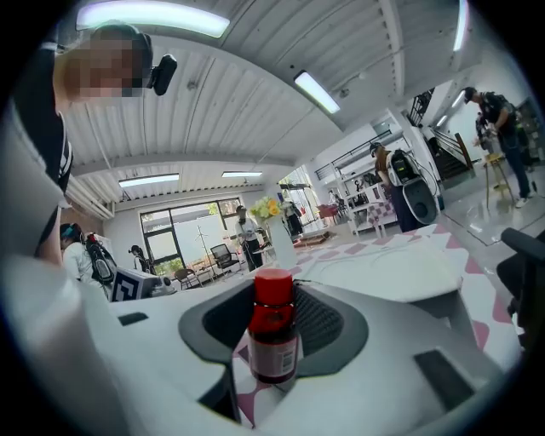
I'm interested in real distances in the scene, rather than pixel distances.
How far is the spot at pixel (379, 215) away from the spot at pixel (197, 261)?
4.84 m.
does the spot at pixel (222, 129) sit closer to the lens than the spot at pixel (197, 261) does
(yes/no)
Yes.
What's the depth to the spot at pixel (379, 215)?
1.50 m.
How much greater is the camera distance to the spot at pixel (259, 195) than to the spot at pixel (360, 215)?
1.59 m.
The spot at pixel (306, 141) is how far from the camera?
3.37 m.
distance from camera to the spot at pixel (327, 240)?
3.69 m.
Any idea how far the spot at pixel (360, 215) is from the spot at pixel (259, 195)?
3.72 m.
